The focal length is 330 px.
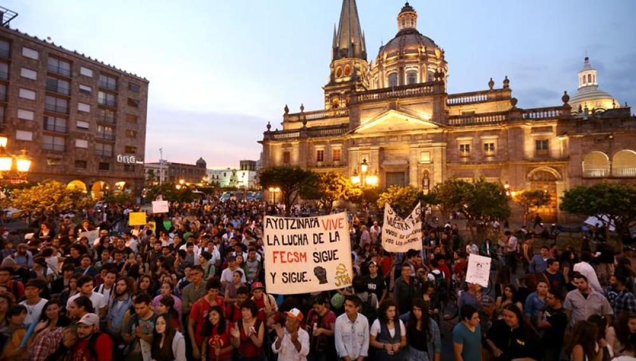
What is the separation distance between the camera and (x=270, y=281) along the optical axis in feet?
17.5

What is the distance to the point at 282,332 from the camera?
4.65 metres

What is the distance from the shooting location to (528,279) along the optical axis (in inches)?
257

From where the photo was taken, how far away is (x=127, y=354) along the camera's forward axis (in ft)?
14.8

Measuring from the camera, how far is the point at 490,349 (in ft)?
16.3

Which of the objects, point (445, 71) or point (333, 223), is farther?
point (445, 71)

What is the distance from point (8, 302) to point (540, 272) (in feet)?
30.5

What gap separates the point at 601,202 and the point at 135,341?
22402 millimetres

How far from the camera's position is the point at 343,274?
5617 mm

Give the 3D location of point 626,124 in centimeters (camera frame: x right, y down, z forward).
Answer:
(2767, -503, 2988)

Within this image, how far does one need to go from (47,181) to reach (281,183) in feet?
55.8

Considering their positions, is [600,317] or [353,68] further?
[353,68]

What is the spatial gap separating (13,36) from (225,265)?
46.6 meters

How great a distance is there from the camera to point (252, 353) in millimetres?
4738

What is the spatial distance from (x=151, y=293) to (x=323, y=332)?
4085 mm

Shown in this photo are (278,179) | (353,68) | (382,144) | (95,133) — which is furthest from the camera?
(353,68)

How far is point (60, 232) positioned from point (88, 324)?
11.4 meters

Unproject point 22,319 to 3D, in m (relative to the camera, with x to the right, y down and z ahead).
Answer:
(-4.00, 1.89, 4.51)

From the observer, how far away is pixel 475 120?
3528 centimetres

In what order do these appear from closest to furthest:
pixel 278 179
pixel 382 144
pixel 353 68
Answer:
pixel 278 179 → pixel 382 144 → pixel 353 68

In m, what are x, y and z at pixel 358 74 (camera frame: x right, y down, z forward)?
(6.92, -18.35, 57.41)

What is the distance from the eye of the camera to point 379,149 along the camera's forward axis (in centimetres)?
3847
